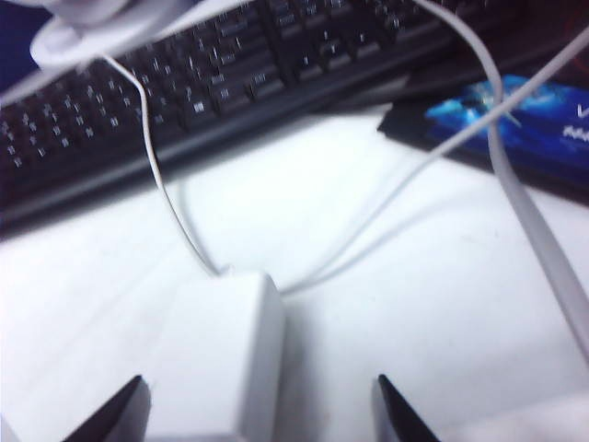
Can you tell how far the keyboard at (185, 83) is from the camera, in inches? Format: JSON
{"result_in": 11.5}
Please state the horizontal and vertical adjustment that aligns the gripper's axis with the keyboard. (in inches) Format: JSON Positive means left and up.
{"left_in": 3.0, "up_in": 0.4}
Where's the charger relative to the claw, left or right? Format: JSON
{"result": "left"}
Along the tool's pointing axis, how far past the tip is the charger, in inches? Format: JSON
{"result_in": 1.6}
